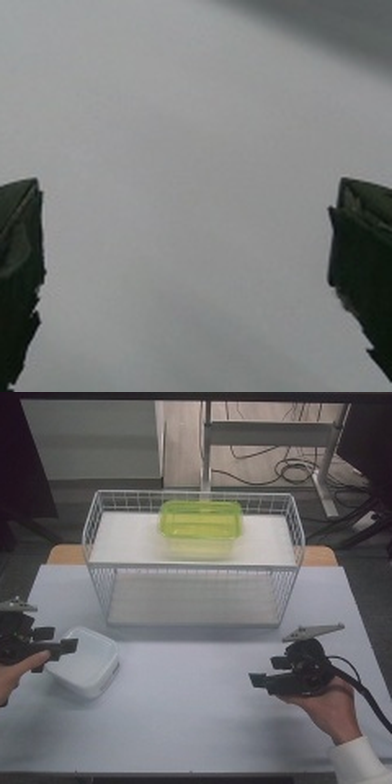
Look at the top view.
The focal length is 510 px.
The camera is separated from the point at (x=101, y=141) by 23.1 centimetres.
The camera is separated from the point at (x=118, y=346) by 19.5 centimetres.
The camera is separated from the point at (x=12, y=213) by 8.4 centimetres.
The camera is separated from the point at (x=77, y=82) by 24.6 centimetres.
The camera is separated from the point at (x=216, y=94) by 23.2 centimetres.
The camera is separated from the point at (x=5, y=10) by 27.2 centimetres.
